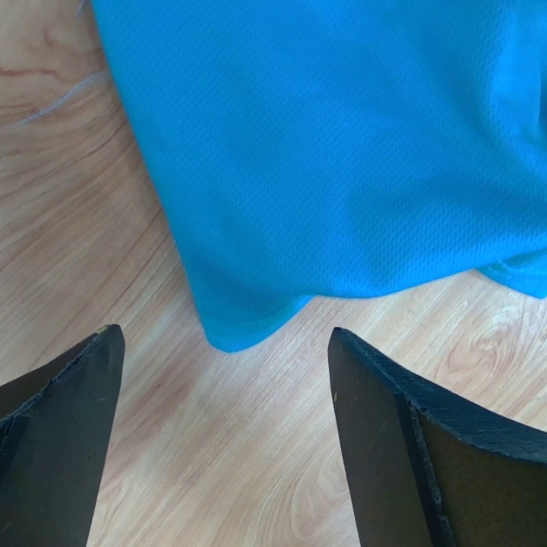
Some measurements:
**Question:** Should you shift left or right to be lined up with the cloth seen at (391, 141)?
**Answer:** My answer: right.

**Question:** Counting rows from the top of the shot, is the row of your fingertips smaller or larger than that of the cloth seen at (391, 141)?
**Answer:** The row number is larger for the fingertips.

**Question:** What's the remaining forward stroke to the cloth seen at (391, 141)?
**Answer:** The cloth seen at (391, 141): 4.6 centimetres.

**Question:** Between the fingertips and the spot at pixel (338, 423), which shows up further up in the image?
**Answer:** In the image, the fingertips appear further up.

